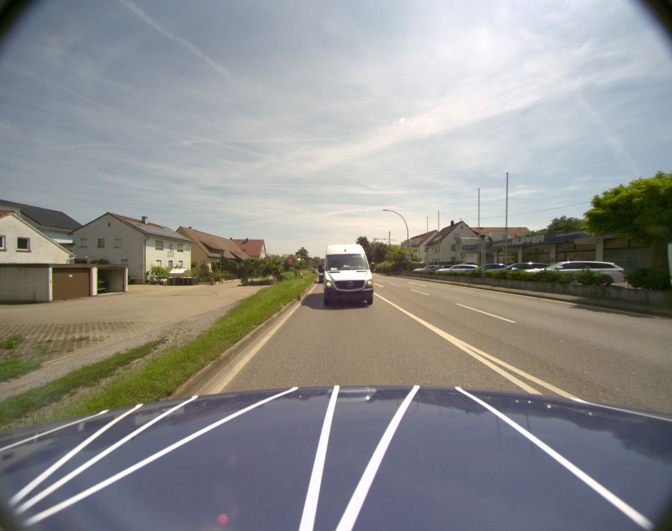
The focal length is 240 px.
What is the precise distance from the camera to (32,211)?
3142 centimetres

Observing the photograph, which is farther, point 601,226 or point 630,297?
point 601,226

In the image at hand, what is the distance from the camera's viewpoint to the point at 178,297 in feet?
61.7

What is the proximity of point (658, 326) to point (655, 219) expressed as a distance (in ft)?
13.2

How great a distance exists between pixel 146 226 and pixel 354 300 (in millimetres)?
38319

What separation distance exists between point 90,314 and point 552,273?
22484 mm

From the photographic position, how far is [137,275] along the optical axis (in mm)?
30824

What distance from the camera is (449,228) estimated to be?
59130 millimetres

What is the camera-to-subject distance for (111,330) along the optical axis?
818cm

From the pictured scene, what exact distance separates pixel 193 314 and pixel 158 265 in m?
29.4

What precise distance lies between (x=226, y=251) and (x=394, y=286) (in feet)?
167

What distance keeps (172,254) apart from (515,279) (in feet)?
139

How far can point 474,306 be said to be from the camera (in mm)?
9093

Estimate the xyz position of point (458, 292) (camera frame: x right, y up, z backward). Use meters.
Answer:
(7.02, -1.42, -13.72)

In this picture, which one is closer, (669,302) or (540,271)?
(669,302)

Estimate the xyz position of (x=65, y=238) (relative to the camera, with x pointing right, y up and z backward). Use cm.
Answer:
(-3754, 413, -3260)

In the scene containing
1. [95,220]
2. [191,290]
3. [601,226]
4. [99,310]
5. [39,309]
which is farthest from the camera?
[95,220]

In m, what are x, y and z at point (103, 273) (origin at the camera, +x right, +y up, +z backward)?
(-20.96, -0.48, -21.18)

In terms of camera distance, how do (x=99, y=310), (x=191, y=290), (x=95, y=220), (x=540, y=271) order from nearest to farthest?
(x=540, y=271) → (x=99, y=310) → (x=191, y=290) → (x=95, y=220)

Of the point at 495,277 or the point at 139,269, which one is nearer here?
the point at 495,277

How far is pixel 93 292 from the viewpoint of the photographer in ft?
59.9

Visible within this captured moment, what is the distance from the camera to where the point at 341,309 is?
9.09 meters

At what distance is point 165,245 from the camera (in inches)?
1371
